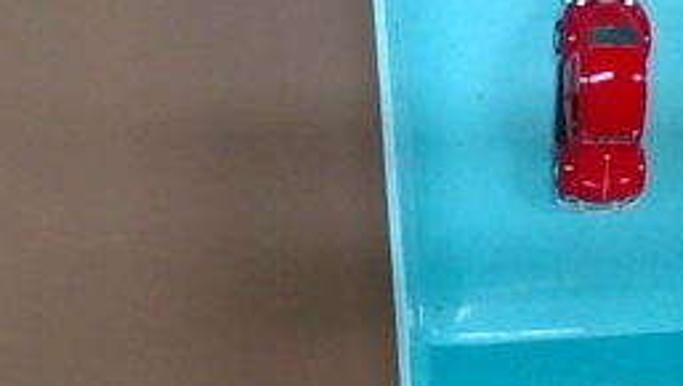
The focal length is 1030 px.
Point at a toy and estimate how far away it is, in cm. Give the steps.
Position in the image: (607, 25)
Opposite edges: (559, 98), (647, 98)
Size in pixels = 647 - 559 = 88 px
Real size: about 4.3 cm
Depth = focal length * real size / size in pixels = 1030 * 4.3 / 88 = 50.3 cm
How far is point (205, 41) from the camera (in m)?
0.54
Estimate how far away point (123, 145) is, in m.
0.55
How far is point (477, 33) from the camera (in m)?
0.54
